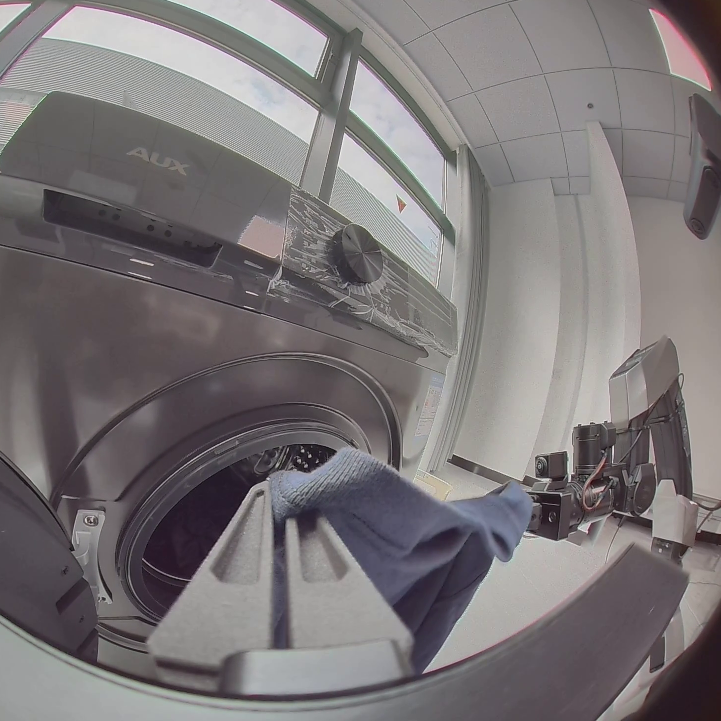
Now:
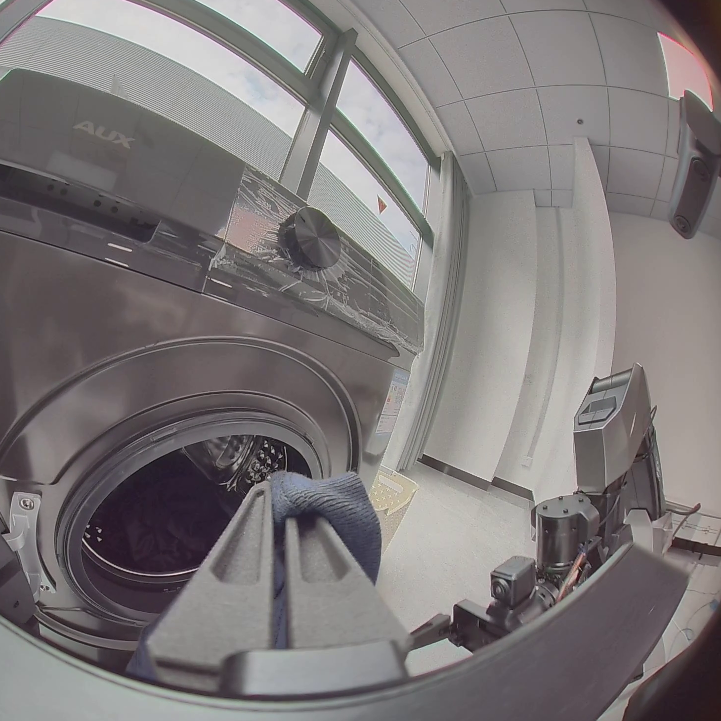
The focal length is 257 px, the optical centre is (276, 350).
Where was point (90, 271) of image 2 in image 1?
[155, 297]
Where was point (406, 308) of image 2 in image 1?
[441, 313]
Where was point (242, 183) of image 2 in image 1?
[290, 204]
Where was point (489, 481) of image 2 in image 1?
[520, 480]
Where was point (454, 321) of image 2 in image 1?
[480, 318]
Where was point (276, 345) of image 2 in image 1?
[326, 358]
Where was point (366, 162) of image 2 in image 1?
[383, 162]
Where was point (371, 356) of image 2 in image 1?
[409, 362]
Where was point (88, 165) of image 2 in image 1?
[146, 192]
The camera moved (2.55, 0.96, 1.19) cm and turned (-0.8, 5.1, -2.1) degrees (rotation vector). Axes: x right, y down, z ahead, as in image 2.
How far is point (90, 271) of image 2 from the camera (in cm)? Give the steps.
Same point in image 1: (155, 297)
Lens distortion: too large to triangulate
Depth by eye ≈ 13.4 cm
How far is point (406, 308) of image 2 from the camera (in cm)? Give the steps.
Same point in image 1: (441, 313)
Lens distortion: too large to triangulate
Depth by eye ≈ 35.6 cm
